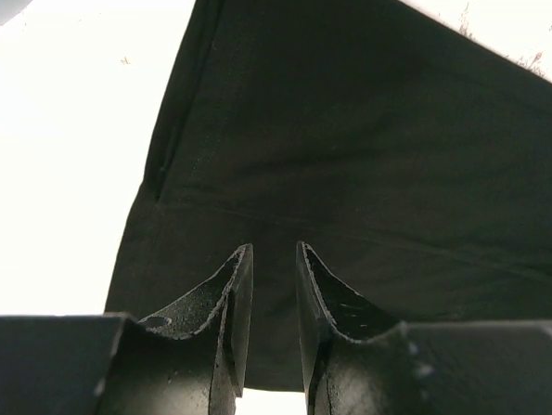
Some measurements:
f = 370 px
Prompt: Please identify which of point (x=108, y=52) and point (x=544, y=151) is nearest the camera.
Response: Point (x=108, y=52)

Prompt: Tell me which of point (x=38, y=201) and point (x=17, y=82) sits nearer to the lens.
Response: Point (x=17, y=82)

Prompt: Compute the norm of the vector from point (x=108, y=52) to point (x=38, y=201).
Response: 10.4 cm

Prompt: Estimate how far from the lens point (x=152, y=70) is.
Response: 19.7 cm

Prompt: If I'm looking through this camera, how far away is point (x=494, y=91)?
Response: 23.9 cm

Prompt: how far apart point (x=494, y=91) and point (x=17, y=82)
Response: 28.5 cm

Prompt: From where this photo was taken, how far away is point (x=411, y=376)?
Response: 3.6 cm

